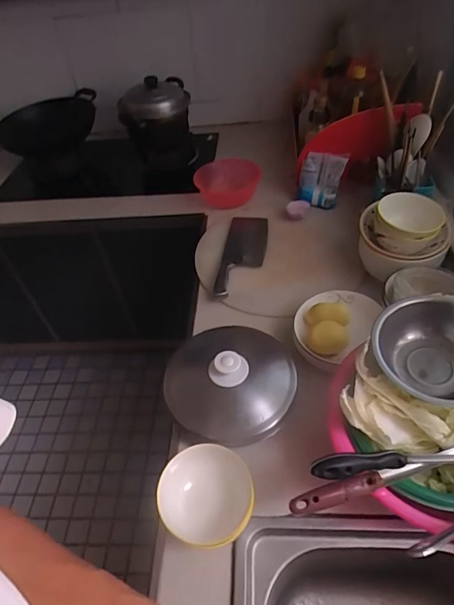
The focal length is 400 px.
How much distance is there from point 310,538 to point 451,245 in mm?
595

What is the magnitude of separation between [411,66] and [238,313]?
0.70m

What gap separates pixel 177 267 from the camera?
143.9 cm

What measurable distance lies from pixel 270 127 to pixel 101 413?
1.24m

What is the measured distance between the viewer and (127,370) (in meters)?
1.64

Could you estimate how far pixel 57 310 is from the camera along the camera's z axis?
162.9 cm

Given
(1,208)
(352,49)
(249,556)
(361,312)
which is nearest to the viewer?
(249,556)

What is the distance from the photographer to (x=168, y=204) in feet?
3.78

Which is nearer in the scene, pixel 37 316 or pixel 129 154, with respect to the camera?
pixel 129 154

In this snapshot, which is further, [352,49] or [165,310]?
[165,310]

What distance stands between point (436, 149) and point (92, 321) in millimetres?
1383

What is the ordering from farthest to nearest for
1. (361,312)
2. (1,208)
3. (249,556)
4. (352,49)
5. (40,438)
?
1. (40,438)
2. (1,208)
3. (352,49)
4. (361,312)
5. (249,556)

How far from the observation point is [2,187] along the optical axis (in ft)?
4.32

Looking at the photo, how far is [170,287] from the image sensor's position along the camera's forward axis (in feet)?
5.10

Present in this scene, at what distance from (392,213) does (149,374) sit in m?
1.10

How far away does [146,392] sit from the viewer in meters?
1.56

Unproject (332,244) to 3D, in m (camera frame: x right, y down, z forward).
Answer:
(0.249, -0.138, 0.952)

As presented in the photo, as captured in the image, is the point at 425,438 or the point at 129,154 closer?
the point at 425,438

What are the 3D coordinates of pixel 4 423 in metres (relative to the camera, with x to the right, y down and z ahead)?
(-0.184, 0.100, 0.331)

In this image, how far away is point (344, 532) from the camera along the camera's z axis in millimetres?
569

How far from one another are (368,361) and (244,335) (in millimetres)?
264

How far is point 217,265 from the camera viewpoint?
0.95 m

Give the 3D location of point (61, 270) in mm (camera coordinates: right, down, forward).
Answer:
(-595, -115, 1445)
